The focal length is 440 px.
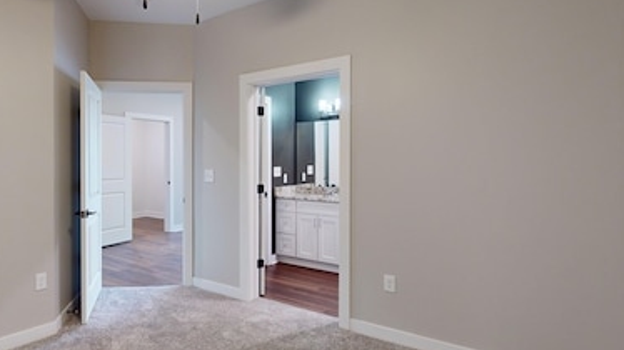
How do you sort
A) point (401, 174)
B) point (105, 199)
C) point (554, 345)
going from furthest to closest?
point (105, 199), point (401, 174), point (554, 345)

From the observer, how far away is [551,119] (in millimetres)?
2823

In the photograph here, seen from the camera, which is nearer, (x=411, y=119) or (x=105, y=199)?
(x=411, y=119)

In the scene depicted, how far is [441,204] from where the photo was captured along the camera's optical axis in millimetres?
3150

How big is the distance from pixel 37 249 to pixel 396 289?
2612 millimetres

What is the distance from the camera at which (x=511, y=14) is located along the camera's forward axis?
2.95 meters

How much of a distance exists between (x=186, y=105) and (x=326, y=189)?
2186 millimetres

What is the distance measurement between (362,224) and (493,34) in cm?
148

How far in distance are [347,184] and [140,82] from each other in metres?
2.32

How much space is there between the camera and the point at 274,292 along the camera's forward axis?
442cm

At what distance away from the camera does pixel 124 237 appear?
6.94m

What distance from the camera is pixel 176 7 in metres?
3.94

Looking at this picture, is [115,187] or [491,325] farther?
[115,187]

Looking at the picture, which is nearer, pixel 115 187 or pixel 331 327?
pixel 331 327

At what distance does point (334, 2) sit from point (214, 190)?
1991 mm

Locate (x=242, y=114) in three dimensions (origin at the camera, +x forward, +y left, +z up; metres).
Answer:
(4.09, 0.66, 0.56)

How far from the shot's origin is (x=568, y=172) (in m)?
2.78

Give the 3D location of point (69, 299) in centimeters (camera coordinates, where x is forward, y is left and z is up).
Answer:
(341, 206, -105)

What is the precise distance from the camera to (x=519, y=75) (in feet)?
9.57

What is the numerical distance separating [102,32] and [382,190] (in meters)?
3.05

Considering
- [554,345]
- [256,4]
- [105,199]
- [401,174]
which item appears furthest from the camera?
[105,199]

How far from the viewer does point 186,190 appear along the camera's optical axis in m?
4.38

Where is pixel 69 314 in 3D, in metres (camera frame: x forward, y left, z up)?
(3.36, 2.03, -1.17)
